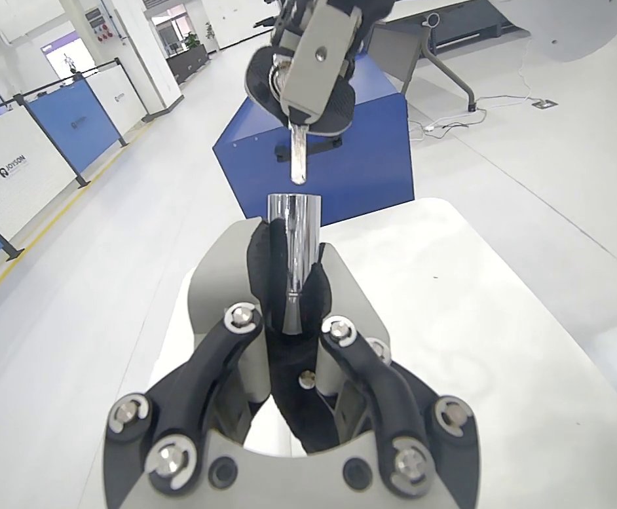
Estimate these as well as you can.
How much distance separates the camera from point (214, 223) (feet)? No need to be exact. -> 7 feet.
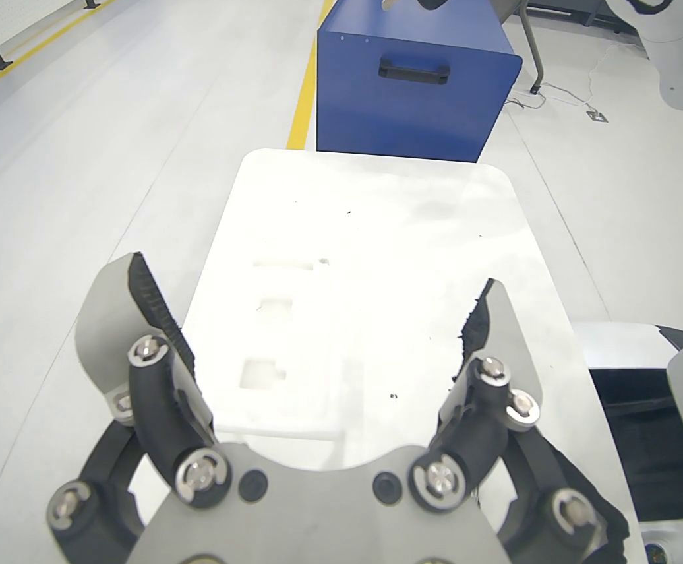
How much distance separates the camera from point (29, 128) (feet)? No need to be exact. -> 6 feet.
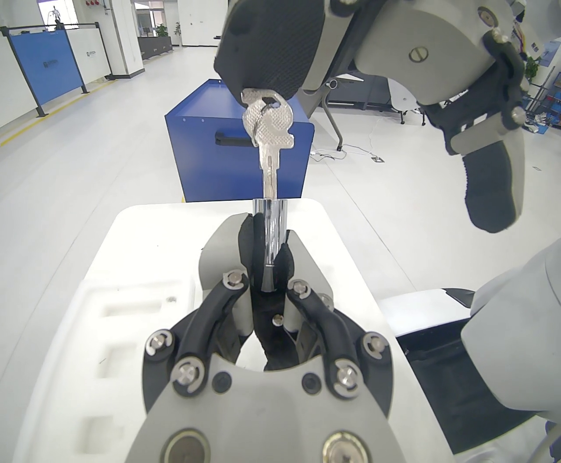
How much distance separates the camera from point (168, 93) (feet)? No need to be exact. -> 13 feet.
